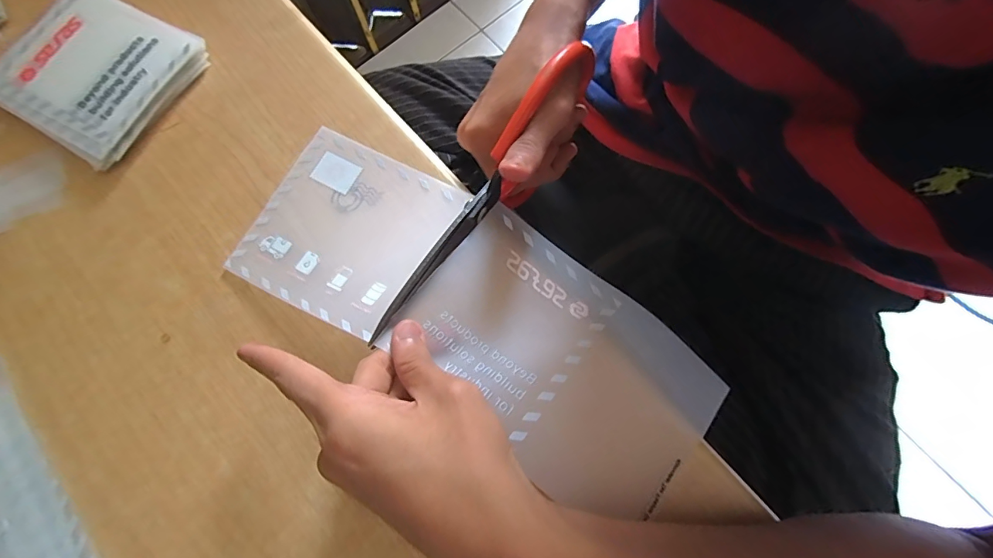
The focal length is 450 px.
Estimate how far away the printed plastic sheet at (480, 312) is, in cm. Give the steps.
Edges: (283, 179), (683, 462)
True span ≈ 27.7 cm
Apparent span = sqrt((683 - 283)^2 + (462 - 179)^2) = 490 px
Depth = focal length * true span / apparent span = 450 * 27.7 / 490 = 25.4 cm
